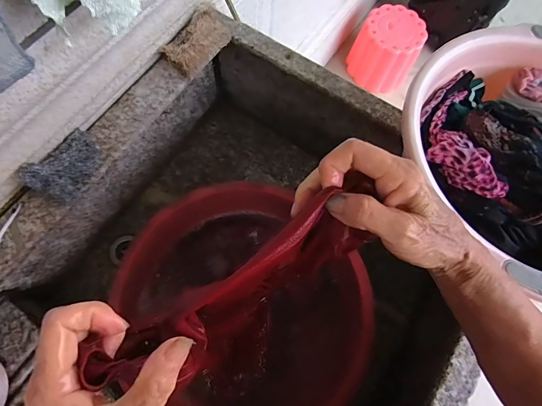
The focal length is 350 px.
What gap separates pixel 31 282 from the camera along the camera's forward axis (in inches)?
21.70

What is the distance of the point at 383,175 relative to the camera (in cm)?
23.0

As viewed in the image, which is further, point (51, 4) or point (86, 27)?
point (86, 27)

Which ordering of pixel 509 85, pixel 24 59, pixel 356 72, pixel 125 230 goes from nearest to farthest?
pixel 24 59, pixel 509 85, pixel 125 230, pixel 356 72

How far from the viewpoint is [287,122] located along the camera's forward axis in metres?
0.689

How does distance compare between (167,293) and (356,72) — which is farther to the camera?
(356,72)

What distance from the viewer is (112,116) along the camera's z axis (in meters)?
0.499

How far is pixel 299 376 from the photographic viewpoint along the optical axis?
1.683 ft

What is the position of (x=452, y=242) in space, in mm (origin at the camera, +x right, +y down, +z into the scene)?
(122, 26, 235)

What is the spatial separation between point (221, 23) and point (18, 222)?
41.7cm

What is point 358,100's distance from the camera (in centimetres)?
52.5

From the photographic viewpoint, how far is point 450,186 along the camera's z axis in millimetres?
403

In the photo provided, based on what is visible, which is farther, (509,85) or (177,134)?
(177,134)

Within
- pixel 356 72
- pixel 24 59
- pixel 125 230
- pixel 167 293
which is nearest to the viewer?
pixel 24 59

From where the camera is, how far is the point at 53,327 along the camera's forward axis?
190 millimetres

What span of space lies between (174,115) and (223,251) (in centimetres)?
27.1

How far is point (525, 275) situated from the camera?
12.67 inches

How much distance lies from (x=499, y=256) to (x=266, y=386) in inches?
14.32

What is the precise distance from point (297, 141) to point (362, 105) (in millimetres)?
215

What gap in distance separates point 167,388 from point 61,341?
2.59 inches

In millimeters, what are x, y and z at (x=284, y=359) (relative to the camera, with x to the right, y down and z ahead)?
(21, 243, 539)

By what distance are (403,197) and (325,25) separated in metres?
1.064

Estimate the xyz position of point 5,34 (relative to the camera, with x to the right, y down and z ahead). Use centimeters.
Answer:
(-20.6, -13.1, 26.4)
